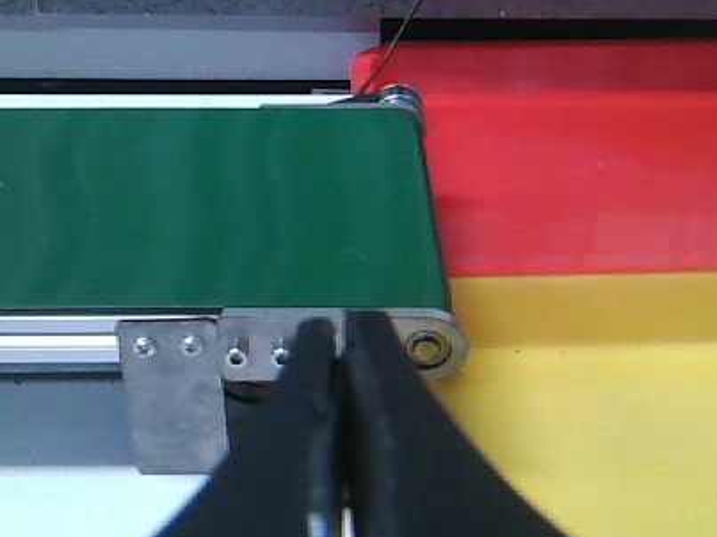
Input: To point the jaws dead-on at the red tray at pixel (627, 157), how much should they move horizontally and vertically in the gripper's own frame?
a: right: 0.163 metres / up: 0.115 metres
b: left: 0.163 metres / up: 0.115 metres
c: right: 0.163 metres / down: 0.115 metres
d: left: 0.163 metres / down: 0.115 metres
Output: c
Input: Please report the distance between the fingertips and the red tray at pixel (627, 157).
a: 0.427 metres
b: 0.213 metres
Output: a
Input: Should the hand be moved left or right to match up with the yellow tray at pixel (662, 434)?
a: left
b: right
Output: b
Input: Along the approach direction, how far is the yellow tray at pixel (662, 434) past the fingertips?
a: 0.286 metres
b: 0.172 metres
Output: b
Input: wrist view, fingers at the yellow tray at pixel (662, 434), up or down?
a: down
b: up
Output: a
